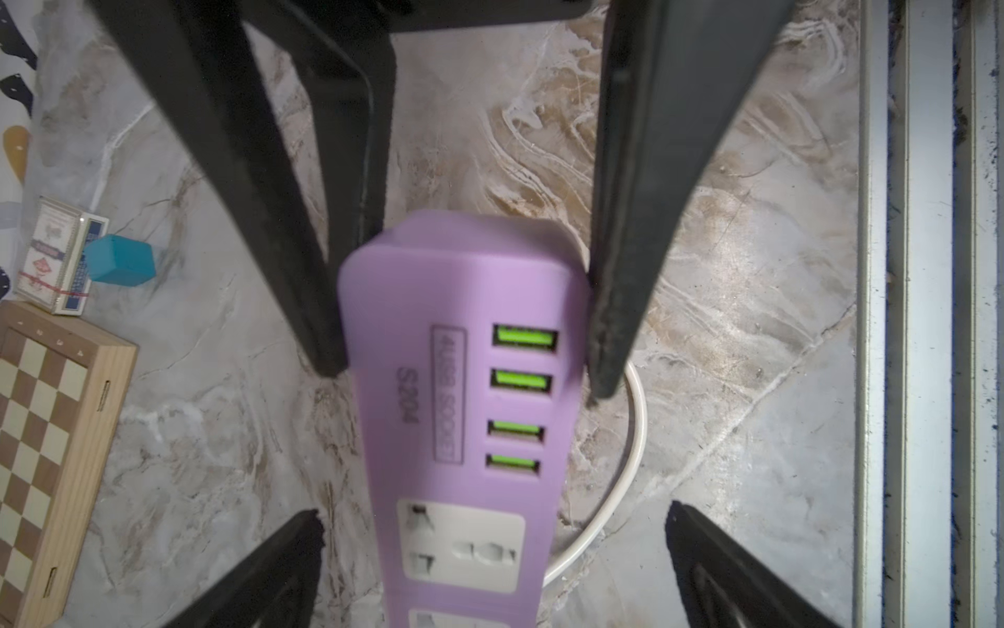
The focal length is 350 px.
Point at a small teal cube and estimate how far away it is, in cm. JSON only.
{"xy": [116, 258], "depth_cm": 28.4}
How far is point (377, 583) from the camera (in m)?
0.248
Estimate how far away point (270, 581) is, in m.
0.074
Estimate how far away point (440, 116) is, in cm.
26.1
